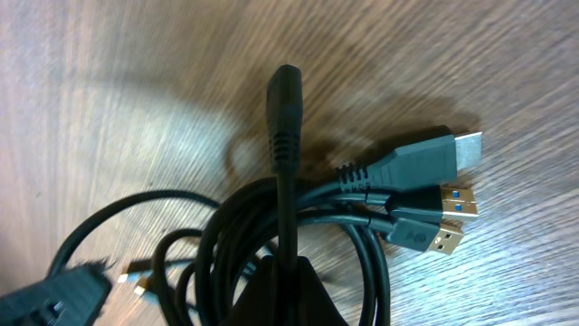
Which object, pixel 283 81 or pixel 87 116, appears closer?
pixel 283 81

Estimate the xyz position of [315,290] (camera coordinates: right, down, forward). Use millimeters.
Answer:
(7, 30, 69)

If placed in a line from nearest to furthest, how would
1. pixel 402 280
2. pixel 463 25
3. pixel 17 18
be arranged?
pixel 463 25 < pixel 402 280 < pixel 17 18

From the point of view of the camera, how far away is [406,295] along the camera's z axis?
150mm

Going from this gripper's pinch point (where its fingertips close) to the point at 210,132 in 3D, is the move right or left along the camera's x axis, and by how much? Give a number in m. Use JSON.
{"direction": "left", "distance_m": 0.042}

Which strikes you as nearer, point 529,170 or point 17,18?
point 529,170

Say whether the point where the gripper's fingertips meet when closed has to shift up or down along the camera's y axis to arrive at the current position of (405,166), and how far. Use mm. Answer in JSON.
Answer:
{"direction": "up", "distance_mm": 33}

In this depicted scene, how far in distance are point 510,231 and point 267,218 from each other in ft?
0.317

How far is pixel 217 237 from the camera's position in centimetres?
13.4

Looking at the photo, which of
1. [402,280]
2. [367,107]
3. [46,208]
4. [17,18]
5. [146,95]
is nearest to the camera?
[367,107]

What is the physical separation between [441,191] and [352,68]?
0.059 meters

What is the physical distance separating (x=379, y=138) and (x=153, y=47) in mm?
127

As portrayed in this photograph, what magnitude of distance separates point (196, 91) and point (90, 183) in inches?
6.65

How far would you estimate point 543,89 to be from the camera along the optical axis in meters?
0.091

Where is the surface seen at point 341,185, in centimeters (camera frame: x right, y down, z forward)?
(2.2, 0.9, 11.8)

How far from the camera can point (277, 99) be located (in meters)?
0.100

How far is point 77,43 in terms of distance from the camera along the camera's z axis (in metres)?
0.184

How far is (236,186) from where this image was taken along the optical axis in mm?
173

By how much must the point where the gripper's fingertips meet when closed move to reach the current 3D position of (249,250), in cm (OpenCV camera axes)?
(-1.6, 0.4, 3.5)

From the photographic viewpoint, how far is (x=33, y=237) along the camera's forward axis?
1.306ft

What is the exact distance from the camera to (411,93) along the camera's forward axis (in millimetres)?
109

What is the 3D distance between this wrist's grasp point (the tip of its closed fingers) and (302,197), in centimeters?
3.6

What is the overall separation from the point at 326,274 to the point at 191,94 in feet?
0.416

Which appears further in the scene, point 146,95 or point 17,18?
point 17,18

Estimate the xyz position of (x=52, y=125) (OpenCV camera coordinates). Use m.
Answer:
(-0.196, -0.031, 0.243)

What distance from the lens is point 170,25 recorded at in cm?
14.6

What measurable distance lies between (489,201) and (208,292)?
0.120 meters
